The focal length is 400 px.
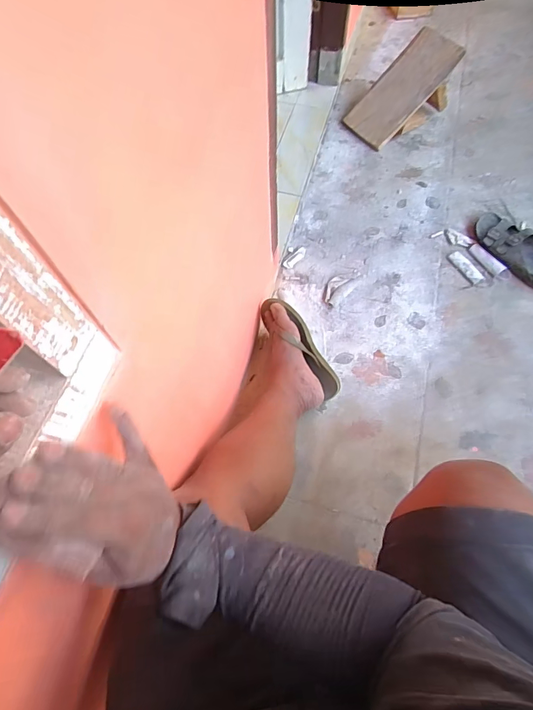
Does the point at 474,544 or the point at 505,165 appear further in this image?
the point at 505,165

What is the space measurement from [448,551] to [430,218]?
3.165ft

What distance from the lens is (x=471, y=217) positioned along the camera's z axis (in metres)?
1.10

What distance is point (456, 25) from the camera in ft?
4.76

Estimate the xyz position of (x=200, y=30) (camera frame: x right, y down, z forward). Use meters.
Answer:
(-0.088, -0.431, 0.535)

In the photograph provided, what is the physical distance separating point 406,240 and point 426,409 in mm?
473

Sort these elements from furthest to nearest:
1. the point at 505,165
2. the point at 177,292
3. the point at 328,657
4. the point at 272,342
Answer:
1. the point at 505,165
2. the point at 272,342
3. the point at 177,292
4. the point at 328,657

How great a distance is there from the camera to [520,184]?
1.15m

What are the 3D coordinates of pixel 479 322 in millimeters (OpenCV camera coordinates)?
(502, -76, 951)

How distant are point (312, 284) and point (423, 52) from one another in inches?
30.96

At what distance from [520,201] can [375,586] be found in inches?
46.58

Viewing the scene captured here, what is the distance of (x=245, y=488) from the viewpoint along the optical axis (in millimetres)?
574

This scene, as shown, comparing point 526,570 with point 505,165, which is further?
point 505,165

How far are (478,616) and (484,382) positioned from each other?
620 mm

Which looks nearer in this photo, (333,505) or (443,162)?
(333,505)

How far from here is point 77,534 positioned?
0.908 ft

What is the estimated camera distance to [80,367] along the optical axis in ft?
0.98

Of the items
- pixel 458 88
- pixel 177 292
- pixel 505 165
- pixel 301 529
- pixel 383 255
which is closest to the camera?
pixel 177 292

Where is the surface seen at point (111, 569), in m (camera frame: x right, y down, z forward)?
(-0.112, 0.155, 0.292)

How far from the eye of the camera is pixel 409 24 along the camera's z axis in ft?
5.07

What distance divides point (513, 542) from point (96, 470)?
13.68 inches

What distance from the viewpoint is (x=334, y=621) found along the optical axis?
316 millimetres

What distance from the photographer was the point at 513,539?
34.4 centimetres
